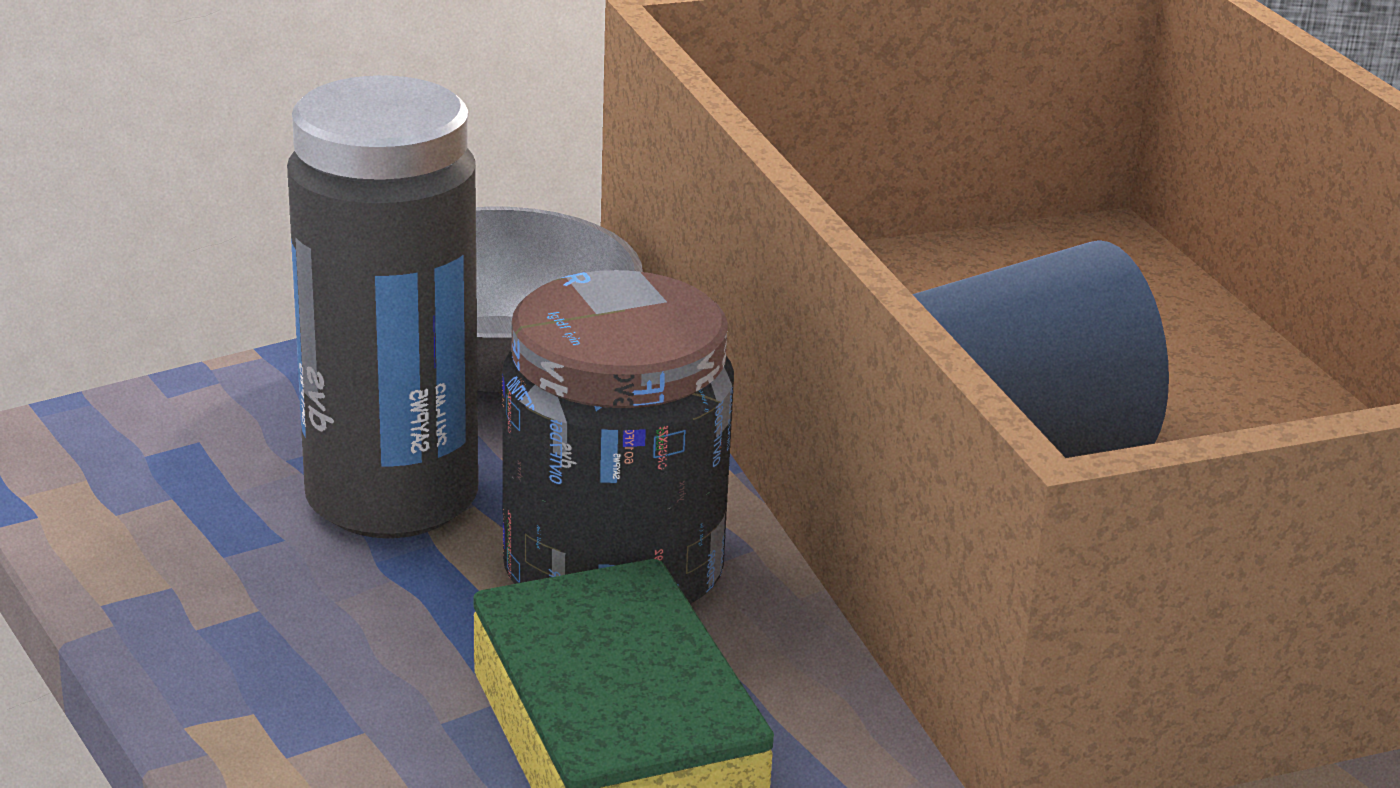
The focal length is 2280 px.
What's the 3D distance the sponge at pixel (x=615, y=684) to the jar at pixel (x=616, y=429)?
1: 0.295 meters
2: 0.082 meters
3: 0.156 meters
2

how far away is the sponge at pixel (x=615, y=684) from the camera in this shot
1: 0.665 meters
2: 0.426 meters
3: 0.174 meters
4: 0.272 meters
1

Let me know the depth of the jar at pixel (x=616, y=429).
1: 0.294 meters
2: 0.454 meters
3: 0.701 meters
3

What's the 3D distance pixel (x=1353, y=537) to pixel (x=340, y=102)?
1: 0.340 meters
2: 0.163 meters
1

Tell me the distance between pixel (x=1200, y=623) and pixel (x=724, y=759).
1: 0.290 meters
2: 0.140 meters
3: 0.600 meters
2

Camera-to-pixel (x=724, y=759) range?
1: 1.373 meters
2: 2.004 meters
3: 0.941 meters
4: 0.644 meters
4

